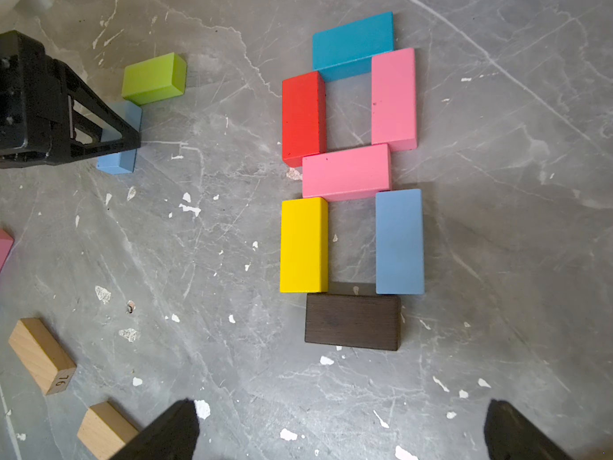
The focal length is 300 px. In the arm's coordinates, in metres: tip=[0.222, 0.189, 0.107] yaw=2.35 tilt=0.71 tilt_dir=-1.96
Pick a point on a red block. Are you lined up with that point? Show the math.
Red block: pixel (303, 101)
Spot straight below the gripper: (386, 362)
Offset right in the image ≈ -0.053 m
Offset up in the image ≈ 0.166 m
Image right, in the arm's axes = (cos(yaw), sin(yaw)) = (cos(2.35), sin(2.35)) = (-0.703, 0.711)
Image up, in the arm's axes = (-sin(yaw), cos(yaw)) = (-0.711, -0.703)
Move = offset right * image right + offset up * image up = -0.053 * (-0.703, 0.711) + 0.166 * (-0.711, -0.703) = (-0.081, -0.154) m
Goal = tip + move = (0.222, 0.189) + (-0.081, -0.154) = (0.141, 0.035) m
Distance to move = sqrt((-0.081)^2 + (-0.154)^2) = 0.174 m
Lined up (within 0.02 m)? 0.174 >= 0.02, so no
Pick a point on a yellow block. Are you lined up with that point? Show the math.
Yellow block: pixel (306, 212)
Spot straight below the gripper: (386, 362)
Offset right in the image ≈ -0.049 m
Offset up in the image ≈ 0.089 m
Image right, in the arm's axes = (cos(yaw), sin(yaw)) = (cos(2.35), sin(2.35)) = (-0.703, 0.711)
Image up, in the arm's axes = (-sin(yaw), cos(yaw)) = (-0.711, -0.703)
Move = offset right * image right + offset up * image up = -0.049 * (-0.703, 0.711) + 0.089 * (-0.711, -0.703) = (-0.029, -0.097) m
Goal = tip + move = (0.222, 0.189) + (-0.029, -0.097) = (0.193, 0.092) m
Distance to move = sqrt((-0.029)^2 + (-0.097)^2) = 0.101 m
Lined up (within 0.02 m)? 0.101 >= 0.02, so no
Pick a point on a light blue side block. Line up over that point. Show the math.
Light blue side block: pixel (347, 45)
Spot straight below the gripper: (386, 362)
Offset right in the image ≈ -0.020 m
Offset up in the image ≈ 0.200 m
Image right, in the arm's axes = (cos(yaw), sin(yaw)) = (cos(2.35), sin(2.35)) = (-0.703, 0.711)
Image up, in the arm's axes = (-sin(yaw), cos(yaw)) = (-0.711, -0.703)
Move = offset right * image right + offset up * image up = -0.020 * (-0.703, 0.711) + 0.200 * (-0.711, -0.703) = (-0.128, -0.155) m
Goal = tip + move = (0.222, 0.189) + (-0.128, -0.155) = (0.094, 0.034) m
Distance to move = sqrt((-0.128)^2 + (-0.155)^2) = 0.201 m
Already lined up (within 0.02 m)? 0.201 >= 0.02, so no
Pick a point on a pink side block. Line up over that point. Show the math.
Pink side block: pixel (394, 86)
Spot straight below the gripper: (386, 362)
Offset right in the image ≈ 0.012 m
Offset up in the image ≈ 0.164 m
Image right, in the arm's axes = (cos(yaw), sin(yaw)) = (cos(2.35), sin(2.35)) = (-0.703, 0.711)
Image up, in the arm's axes = (-sin(yaw), cos(yaw)) = (-0.711, -0.703)
Move = offset right * image right + offset up * image up = 0.012 * (-0.703, 0.711) + 0.164 * (-0.711, -0.703) = (-0.125, -0.107) m
Goal = tip + move = (0.222, 0.189) + (-0.125, -0.107) = (0.097, 0.082) m
Distance to move = sqrt((-0.125)^2 + (-0.107)^2) = 0.165 m
Already lined up (within 0.02 m)? 0.165 >= 0.02, so no
